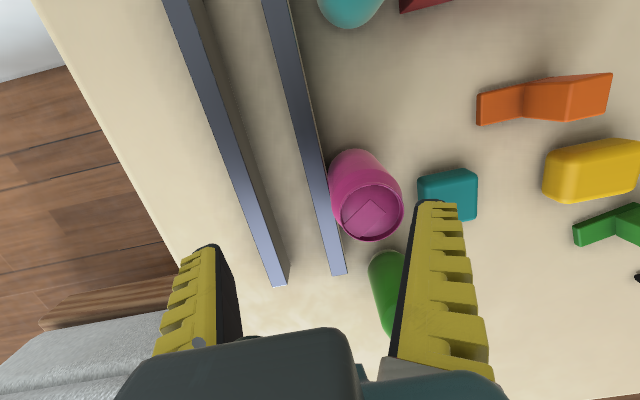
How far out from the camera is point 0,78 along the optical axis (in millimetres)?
855

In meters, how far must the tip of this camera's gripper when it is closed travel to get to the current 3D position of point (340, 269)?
0.105

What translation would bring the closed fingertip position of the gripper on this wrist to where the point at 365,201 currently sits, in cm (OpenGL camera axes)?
(2.8, 2.4, -0.5)

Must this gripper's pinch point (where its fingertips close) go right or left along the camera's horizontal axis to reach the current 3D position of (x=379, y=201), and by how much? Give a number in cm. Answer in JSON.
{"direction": "right", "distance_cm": 3.6}

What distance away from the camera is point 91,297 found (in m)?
1.140

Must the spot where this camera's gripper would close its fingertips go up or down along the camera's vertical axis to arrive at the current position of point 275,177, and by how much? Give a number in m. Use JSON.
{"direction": "up", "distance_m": 0.046}

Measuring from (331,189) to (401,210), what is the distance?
0.157ft

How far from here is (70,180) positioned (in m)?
1.044

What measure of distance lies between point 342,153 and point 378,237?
81mm

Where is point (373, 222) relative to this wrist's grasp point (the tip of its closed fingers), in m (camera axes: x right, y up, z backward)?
(0.033, 0.011, -0.009)

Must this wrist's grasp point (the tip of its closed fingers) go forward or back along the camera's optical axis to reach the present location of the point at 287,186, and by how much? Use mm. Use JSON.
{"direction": "forward", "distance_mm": 93}

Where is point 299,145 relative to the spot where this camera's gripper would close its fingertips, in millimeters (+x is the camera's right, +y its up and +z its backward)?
(-15, 66, -48)

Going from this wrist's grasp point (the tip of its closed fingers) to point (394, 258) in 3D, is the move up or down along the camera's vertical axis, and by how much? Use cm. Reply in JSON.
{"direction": "down", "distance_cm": 3.2}

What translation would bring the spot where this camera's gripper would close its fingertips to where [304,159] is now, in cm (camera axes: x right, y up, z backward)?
(-1.1, 5.6, -5.2)

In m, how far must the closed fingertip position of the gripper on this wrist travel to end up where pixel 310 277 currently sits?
0.149

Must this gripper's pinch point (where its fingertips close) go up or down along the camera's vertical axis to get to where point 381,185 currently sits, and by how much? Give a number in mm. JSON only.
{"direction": "up", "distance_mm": 33}

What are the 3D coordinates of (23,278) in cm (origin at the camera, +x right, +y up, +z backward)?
(-149.0, -39.5, -124.4)

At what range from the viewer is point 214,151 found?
0.722 ft

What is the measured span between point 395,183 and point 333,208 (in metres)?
0.041

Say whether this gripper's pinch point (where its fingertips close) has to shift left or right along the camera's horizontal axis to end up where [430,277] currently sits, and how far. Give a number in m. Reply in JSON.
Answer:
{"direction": "right", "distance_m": 0.036}
